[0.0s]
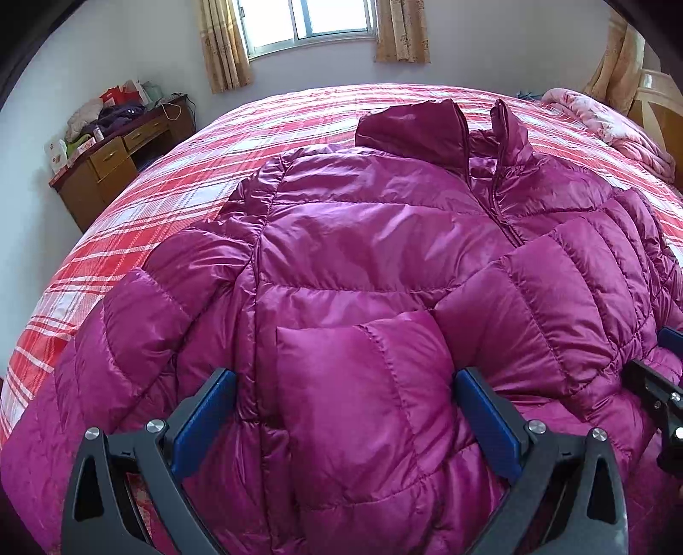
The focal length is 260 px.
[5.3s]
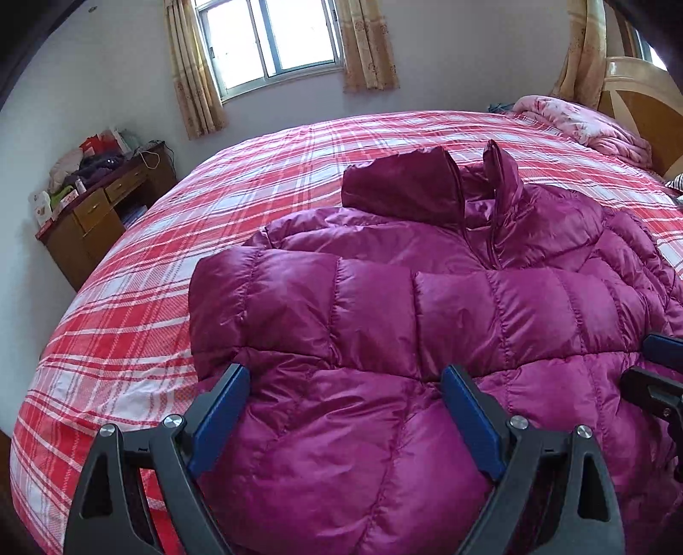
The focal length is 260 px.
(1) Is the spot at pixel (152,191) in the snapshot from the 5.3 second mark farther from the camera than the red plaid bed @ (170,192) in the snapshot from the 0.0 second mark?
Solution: yes
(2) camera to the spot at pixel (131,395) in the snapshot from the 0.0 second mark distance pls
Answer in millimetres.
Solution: around 87 mm
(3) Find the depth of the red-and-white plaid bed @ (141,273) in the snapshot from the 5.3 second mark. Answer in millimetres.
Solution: around 280 mm
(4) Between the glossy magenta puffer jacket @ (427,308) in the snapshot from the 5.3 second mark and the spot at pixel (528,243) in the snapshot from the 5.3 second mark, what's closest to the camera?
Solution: the glossy magenta puffer jacket @ (427,308) in the snapshot from the 5.3 second mark
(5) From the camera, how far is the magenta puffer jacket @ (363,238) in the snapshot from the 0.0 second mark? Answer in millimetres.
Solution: around 132 mm
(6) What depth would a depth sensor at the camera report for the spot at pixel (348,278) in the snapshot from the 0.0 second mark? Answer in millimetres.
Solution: around 123 mm
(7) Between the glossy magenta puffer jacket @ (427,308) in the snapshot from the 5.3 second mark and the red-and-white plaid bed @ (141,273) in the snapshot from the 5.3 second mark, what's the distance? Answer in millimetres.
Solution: around 354 mm
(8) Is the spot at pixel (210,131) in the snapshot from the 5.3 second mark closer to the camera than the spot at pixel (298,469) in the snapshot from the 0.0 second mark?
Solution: no
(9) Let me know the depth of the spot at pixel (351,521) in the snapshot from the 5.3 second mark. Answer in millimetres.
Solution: around 68 mm
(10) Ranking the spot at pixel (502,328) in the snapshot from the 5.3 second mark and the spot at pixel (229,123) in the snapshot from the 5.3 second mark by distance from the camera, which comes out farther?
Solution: the spot at pixel (229,123) in the snapshot from the 5.3 second mark
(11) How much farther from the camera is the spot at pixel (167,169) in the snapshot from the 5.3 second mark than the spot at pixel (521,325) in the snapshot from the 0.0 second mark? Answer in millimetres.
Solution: 1502 mm
